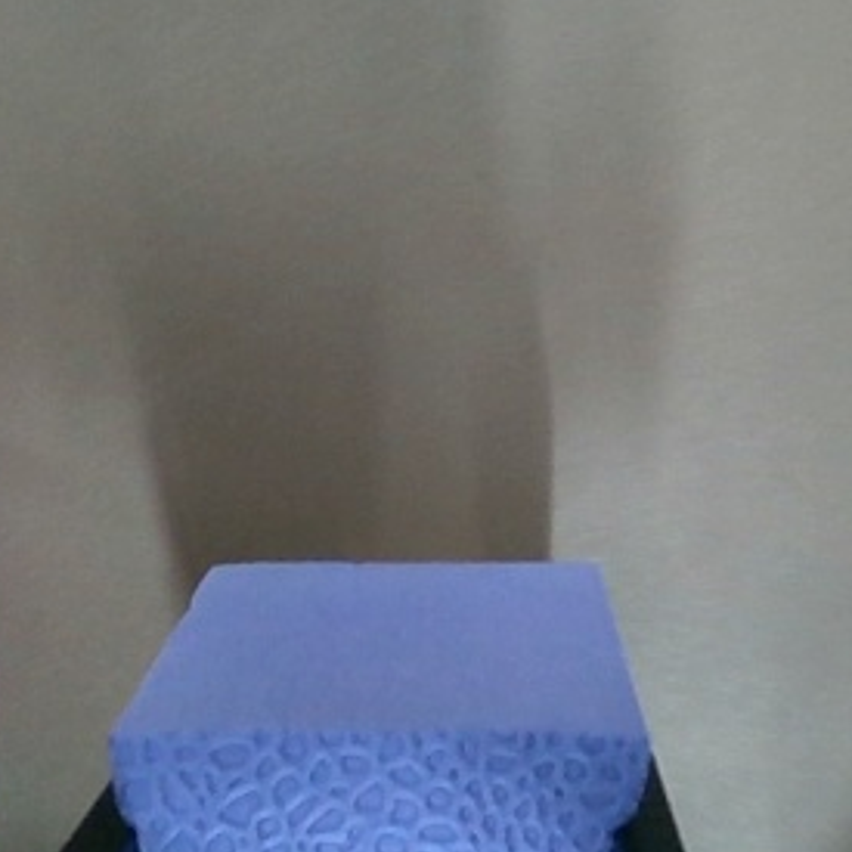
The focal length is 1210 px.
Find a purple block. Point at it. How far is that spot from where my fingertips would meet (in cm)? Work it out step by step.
Where the fingertips would meet: pixel (389, 851), depth ≈ 16.4 cm
Purple block: pixel (382, 763), depth ≈ 12.9 cm
Ahead = object depth - fingertip depth = 12.9 - 16.4 = -3.5 cm
Right of the fingertips ≈ 0.1 cm
Down from the fingertips ≈ -2.3 cm
Total distance = √(ahead² + right² + down²) = √((-3.5)² + 0.1² + (-2.3)²) = 4.2 cm
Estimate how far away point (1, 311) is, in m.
0.209
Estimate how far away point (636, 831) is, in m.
0.135
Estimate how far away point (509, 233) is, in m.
0.207
